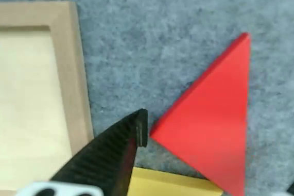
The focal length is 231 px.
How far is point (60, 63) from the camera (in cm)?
10.8
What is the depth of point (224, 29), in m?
0.11
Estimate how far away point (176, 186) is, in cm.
13.0
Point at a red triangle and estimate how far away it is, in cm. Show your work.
Pixel: (213, 119)
Edge pixels: (165, 111), (246, 114)
Size in pixels = sqrt((246 - 165)^2 + (114 - 111)^2) = 81 px
Physical size: about 4.0 cm
Distance from the camera = focal length * physical size / size in pixels = 231 * 4.0 / 81 = 11.4 cm
